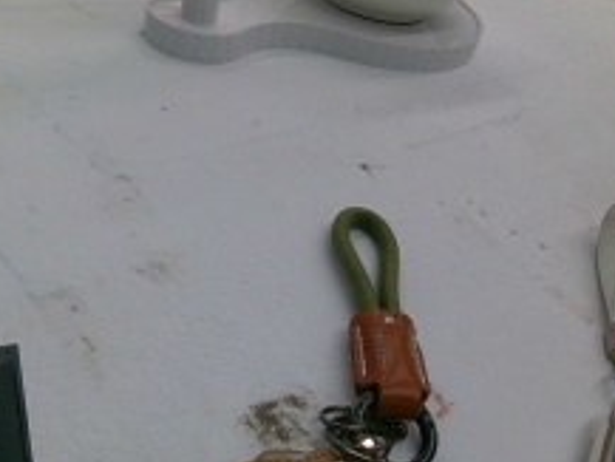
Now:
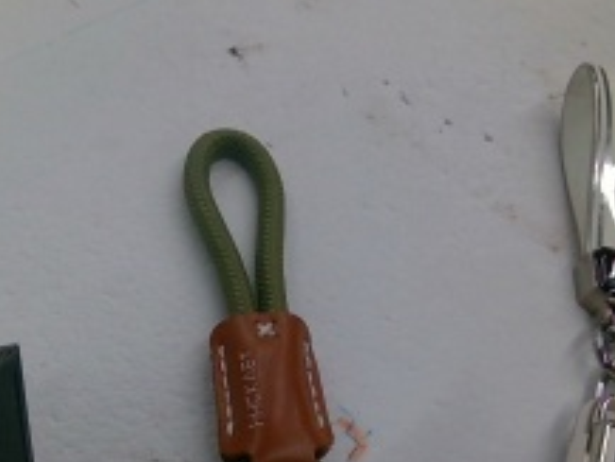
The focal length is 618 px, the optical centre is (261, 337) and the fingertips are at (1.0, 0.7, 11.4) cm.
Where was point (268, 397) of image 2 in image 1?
[390, 357]
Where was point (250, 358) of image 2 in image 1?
[379, 333]
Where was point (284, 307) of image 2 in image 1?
[399, 312]
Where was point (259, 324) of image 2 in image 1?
[385, 316]
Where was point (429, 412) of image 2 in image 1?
[494, 400]
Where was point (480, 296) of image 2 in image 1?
[533, 339]
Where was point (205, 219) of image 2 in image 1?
[347, 256]
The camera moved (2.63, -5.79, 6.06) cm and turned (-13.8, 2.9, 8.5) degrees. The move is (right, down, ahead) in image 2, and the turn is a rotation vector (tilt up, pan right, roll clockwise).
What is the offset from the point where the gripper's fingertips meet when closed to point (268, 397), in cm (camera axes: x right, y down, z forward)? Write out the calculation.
In image 1: (390, 357)
Lens distortion: small
Corrected for the turn = (390, 357) rotated by (13.8, -2.9, -8.5) degrees = (351, 190)
Parallax in y = 190 - 397 = -207 px
Pixels from centre = 190 - 337 = -147 px
Depth = (focal length × move down - pixels from centre × move ahead) / parallax = (618 × (-5.79) - (-147) × 6.06) / (-207) = (-3578.22 - (-890.82)) / (-207) = -2687.4 / (-207) = 13.0 cm
Right of the camera = (x - centre x) × depth / focal length = (268 - 261) × 13.0 / 618 = 0.1 cm
Down from the camera = (y - centre y) × depth / focal length = (397 - 337) × 13.0 / 618 = 1.3 cm
Offset = (right, down, depth) - fingertips = (0.1, 1.3, 13.0) - (1.0, 0.7, 11.4) = (-0.9, 0.6, 1.6) cm
Would closing now pinch that exact spot? maybe
